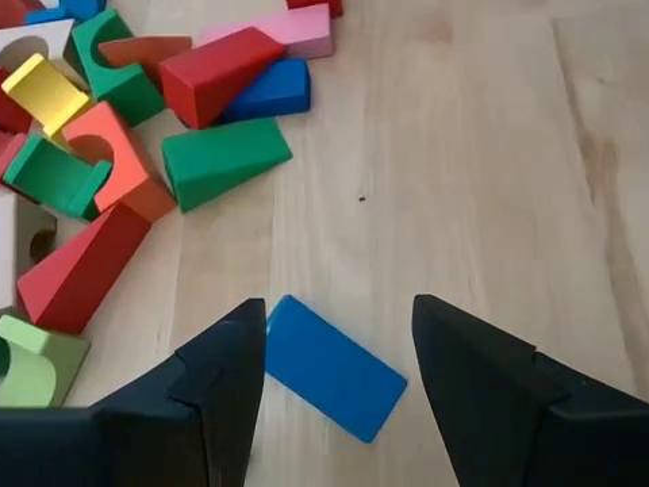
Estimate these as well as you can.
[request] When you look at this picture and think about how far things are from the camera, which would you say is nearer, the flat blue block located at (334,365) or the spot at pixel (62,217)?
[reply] the flat blue block located at (334,365)
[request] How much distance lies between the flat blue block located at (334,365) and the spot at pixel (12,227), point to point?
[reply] 0.168 m
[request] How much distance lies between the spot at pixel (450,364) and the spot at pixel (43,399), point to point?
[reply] 0.190 m
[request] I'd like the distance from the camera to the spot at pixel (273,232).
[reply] 0.211 m
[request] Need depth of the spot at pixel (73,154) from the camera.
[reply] 0.230 m
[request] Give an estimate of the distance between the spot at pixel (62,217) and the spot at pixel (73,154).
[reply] 0.035 m
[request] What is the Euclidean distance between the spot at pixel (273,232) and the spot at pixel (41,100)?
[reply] 0.168 m
